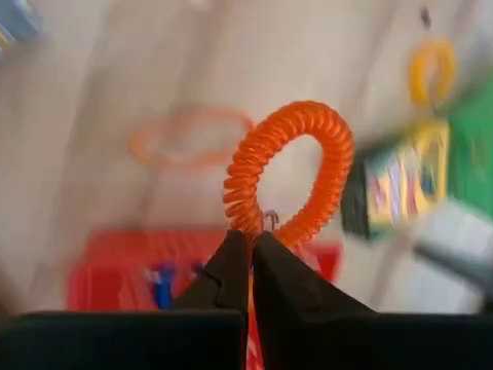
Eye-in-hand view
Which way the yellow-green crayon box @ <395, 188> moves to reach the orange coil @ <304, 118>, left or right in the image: left.
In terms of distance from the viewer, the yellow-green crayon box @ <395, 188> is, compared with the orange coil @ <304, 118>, farther.
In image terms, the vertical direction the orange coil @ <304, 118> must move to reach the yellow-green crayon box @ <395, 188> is down.
